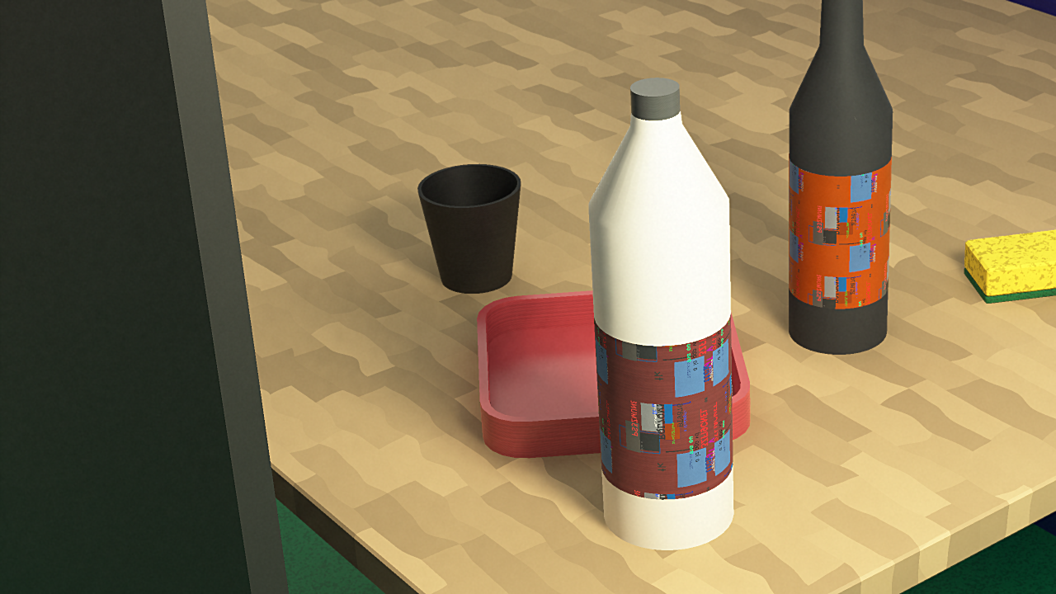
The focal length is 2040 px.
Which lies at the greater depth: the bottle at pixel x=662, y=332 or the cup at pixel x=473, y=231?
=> The cup.
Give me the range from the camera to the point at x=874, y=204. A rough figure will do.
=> 1.5 metres.
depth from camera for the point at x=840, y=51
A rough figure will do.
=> 1.5 metres.
